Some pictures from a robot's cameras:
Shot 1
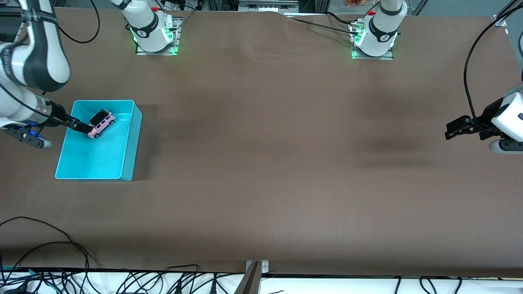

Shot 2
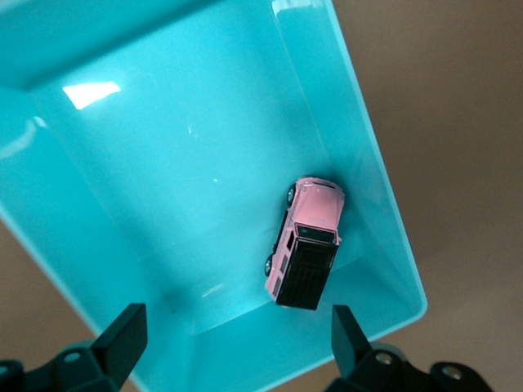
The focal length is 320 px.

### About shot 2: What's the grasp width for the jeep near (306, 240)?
about 5.7 cm

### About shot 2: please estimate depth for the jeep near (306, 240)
about 28.3 cm

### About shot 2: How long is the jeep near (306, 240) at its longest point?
about 12.8 cm

